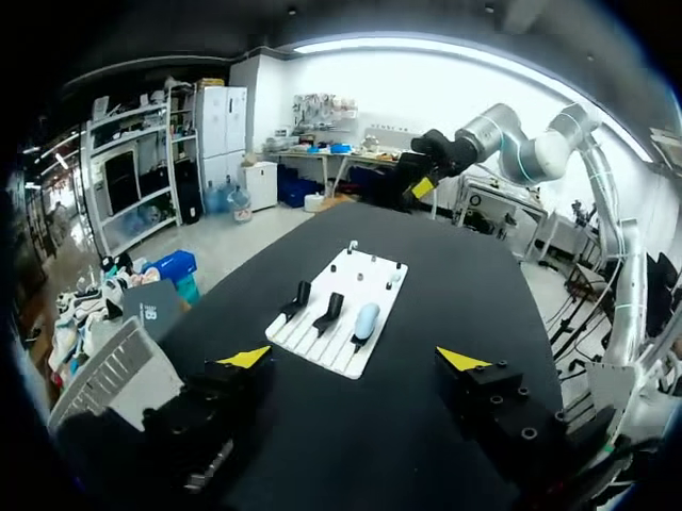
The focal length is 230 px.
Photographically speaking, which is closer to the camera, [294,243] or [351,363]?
[351,363]

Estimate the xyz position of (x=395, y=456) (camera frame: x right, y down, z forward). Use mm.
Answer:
(45, 215, 187)

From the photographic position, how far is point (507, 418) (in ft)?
0.15

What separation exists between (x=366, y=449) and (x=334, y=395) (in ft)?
0.28

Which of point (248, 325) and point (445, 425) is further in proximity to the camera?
point (248, 325)

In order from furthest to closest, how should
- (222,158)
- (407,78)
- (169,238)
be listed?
(222,158) → (407,78) → (169,238)

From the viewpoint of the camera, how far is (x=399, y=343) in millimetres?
334

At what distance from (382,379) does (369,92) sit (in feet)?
11.50

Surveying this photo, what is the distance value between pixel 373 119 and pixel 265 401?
3402 mm

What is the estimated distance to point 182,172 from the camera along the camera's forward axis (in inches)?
84.27

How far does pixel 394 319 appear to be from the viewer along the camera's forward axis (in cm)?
37.6

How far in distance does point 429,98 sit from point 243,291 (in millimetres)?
3228

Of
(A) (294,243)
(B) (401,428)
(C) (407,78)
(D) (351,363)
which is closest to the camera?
(B) (401,428)

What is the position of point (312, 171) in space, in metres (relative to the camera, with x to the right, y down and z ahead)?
(-0.677, -1.480, 3.199)

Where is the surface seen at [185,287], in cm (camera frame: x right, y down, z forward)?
(-96.4, 11.3, 100.0)

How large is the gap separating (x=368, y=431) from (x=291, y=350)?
0.515 feet

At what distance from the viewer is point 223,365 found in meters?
0.07

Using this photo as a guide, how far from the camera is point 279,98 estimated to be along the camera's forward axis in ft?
9.61

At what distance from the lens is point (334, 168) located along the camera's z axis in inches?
121.59

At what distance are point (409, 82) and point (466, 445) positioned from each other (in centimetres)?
350.6

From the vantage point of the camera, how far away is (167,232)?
85.95 inches

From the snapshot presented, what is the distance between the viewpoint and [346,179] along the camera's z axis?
9.634 ft
